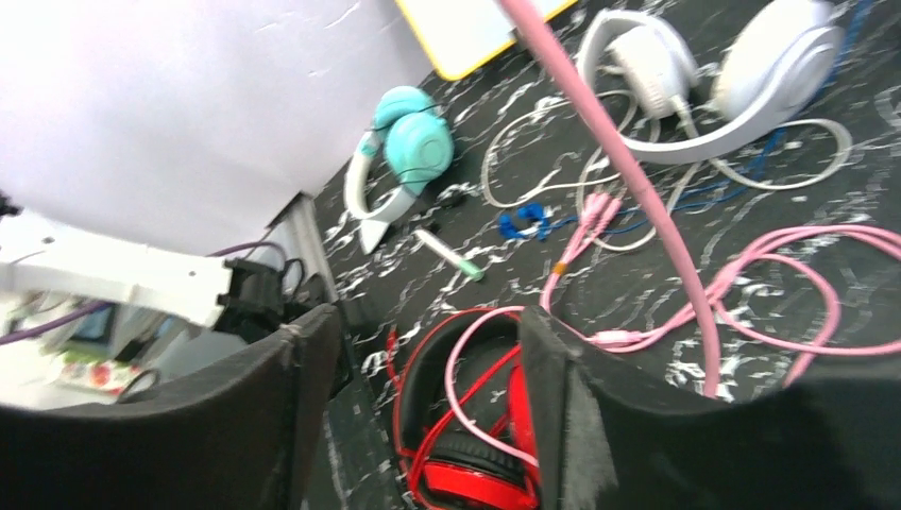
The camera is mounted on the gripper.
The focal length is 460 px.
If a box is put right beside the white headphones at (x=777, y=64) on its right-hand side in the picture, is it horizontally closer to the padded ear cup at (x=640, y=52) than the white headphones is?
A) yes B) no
B)
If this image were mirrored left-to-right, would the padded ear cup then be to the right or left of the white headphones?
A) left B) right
B)
